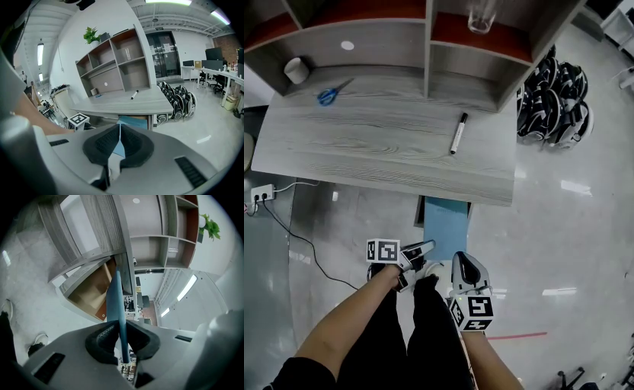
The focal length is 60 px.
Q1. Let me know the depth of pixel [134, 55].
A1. 20.1 in

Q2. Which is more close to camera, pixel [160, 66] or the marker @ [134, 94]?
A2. the marker @ [134, 94]

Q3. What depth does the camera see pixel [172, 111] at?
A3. 7.4 in

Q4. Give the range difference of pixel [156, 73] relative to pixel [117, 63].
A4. 91.0 in

